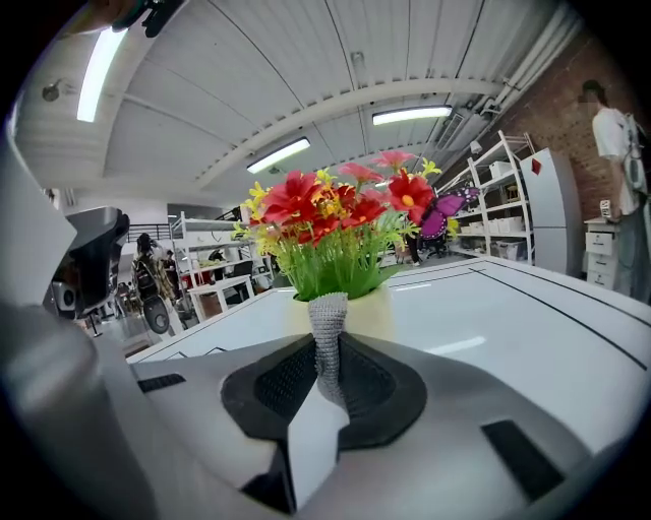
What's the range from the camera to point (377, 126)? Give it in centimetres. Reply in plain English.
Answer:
From where the picture was taken, point (377, 126) is about 228.1 centimetres away.
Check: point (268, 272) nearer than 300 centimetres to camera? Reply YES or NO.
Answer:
NO.
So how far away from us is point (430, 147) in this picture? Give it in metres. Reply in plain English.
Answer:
Point (430, 147) appears at a camera distance of 2.867 metres.
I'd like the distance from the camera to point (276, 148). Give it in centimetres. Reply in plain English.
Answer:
In this image, the depth of point (276, 148) is roughly 248.2 centimetres.
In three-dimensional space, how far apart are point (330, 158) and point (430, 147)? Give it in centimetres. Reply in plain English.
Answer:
Measured point to point, point (330, 158) and point (430, 147) are 253.7 centimetres apart.
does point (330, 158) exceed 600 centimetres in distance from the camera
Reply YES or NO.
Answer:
NO.
